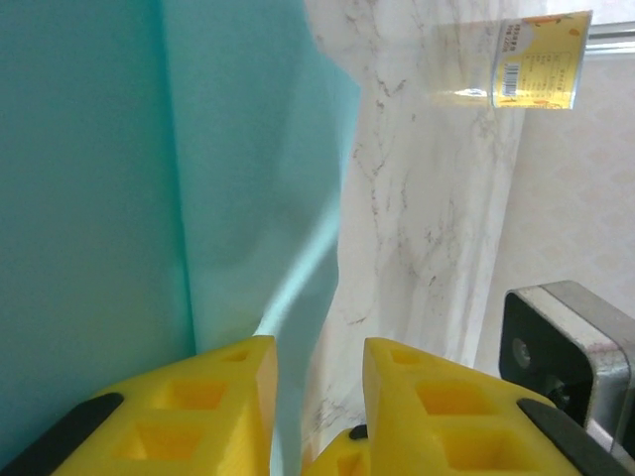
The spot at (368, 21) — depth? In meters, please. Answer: About 0.124 m
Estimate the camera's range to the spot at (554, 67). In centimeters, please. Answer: About 30.0 cm
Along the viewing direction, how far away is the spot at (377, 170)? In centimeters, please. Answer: About 15.2 cm
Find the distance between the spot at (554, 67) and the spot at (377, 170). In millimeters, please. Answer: About 244 mm
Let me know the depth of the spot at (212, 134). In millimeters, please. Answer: About 71 mm
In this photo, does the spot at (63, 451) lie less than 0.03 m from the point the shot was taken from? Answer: No
